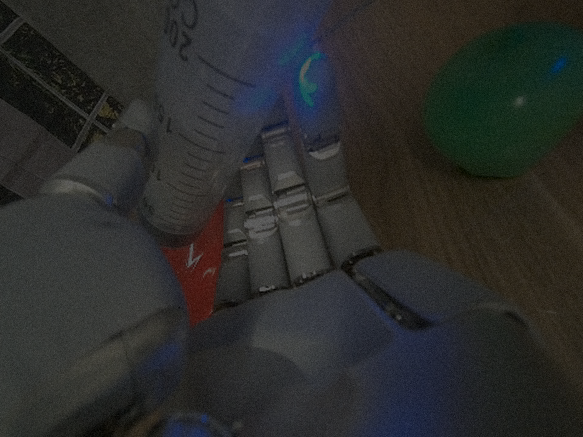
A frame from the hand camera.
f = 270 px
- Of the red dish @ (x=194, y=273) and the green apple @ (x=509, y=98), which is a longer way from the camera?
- the red dish
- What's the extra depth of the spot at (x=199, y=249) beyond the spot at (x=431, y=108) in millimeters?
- 132 millimeters
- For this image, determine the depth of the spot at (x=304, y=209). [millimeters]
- 105 millimeters
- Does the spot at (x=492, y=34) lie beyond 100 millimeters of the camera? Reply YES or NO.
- YES
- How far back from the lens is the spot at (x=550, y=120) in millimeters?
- 148 millimeters
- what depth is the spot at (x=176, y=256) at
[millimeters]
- 310 millimeters
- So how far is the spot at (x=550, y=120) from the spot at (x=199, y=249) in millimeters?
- 292 millimeters
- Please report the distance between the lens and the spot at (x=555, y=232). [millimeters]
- 166 millimeters
